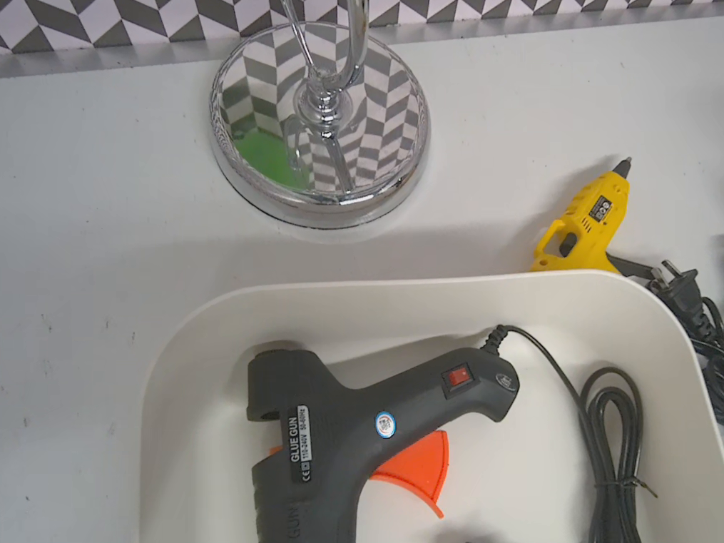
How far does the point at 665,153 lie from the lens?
38.7 cm

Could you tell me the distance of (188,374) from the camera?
24.9 centimetres

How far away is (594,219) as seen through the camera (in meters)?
0.317

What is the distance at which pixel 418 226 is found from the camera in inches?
13.25

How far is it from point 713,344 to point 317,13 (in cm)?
36.4

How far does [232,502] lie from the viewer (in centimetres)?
25.5

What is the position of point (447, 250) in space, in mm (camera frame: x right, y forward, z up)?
(62, 331, 12)

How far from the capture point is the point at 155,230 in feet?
1.044

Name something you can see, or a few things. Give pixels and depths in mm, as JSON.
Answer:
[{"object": "black glue gun", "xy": [312, 494], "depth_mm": 229}]

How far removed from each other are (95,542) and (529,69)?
0.435m

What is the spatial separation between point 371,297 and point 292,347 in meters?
0.058

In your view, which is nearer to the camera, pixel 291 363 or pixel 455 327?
pixel 291 363

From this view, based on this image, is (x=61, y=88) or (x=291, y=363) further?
(x=61, y=88)

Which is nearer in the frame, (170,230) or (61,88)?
(170,230)

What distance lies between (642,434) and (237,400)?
23.6 cm

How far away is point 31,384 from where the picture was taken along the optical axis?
27.3cm

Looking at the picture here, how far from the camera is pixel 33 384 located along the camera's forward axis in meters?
0.274

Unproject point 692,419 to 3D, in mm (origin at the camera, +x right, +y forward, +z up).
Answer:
(172, 231, -72)
